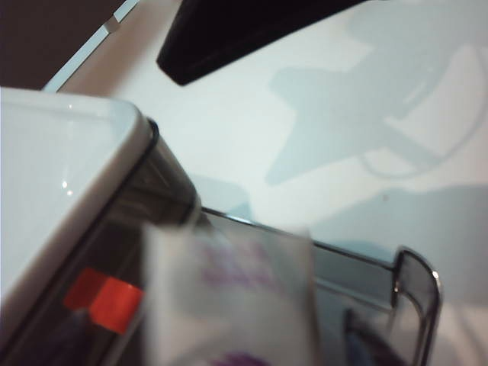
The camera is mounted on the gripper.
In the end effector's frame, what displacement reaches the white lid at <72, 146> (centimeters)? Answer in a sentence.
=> 6 centimeters to the left, 3 centimeters up and 6 centimeters forward to get there.
